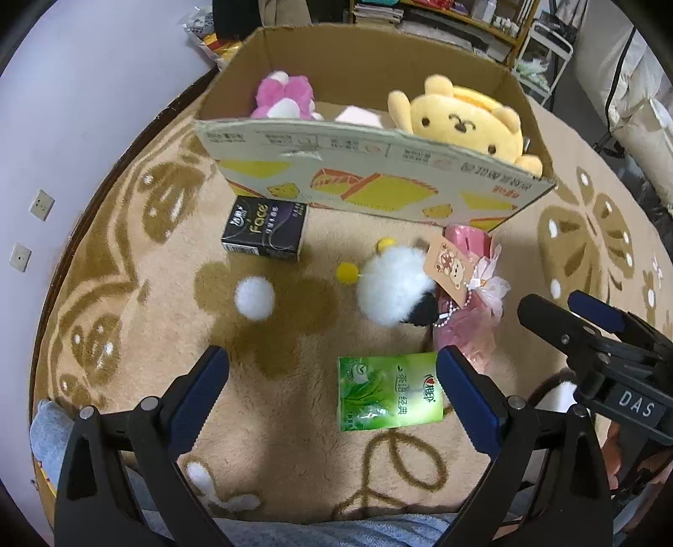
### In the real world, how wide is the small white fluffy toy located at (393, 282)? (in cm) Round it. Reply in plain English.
The physical width of the small white fluffy toy located at (393, 282) comes out to 6 cm.

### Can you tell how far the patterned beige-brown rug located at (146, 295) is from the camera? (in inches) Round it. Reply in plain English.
From where the picture was taken, the patterned beige-brown rug located at (146, 295) is about 8 in away.

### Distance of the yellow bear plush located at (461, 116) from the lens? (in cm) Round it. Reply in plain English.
Along the camera's viewing axis, the yellow bear plush located at (461, 116) is 13 cm out.

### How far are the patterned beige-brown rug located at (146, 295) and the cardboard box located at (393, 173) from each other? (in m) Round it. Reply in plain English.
The cardboard box located at (393, 173) lies at a distance from the patterned beige-brown rug located at (146, 295) of about 0.23 m.

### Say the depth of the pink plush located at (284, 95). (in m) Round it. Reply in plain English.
The camera is separated from the pink plush located at (284, 95) by 0.19 m.

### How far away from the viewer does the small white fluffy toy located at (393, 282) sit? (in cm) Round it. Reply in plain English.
The distance between the lens and the small white fluffy toy located at (393, 282) is 17 cm.

